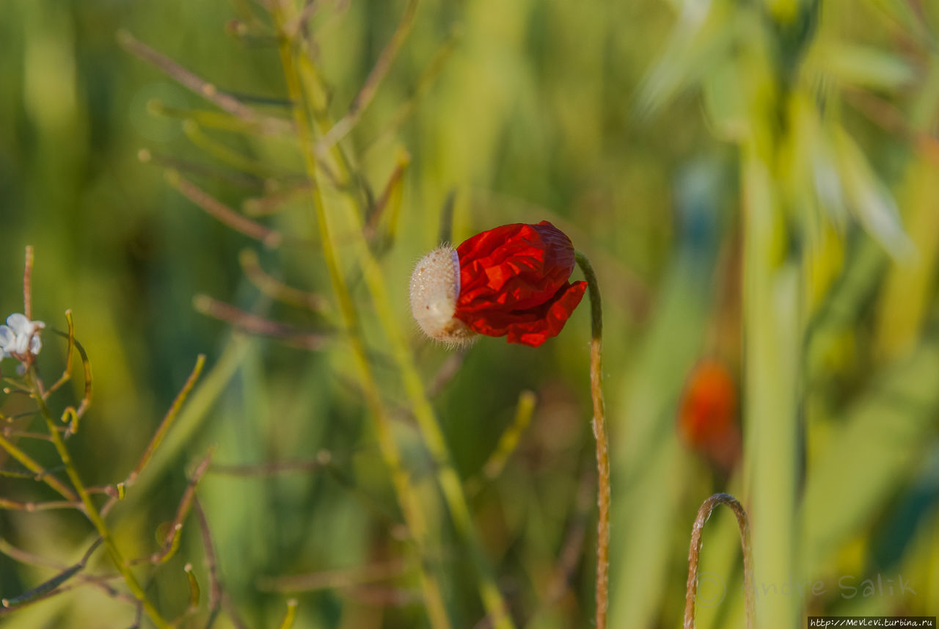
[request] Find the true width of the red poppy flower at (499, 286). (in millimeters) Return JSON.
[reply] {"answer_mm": 15}
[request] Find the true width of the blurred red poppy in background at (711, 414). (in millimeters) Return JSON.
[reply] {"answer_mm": 16}
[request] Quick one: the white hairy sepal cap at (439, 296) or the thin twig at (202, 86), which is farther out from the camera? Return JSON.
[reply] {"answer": "thin twig"}
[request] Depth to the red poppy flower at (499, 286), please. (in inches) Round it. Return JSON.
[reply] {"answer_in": 7}
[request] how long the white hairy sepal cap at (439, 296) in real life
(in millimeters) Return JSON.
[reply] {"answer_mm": 12}
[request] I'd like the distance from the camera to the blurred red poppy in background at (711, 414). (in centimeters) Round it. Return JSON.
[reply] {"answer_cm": 34}
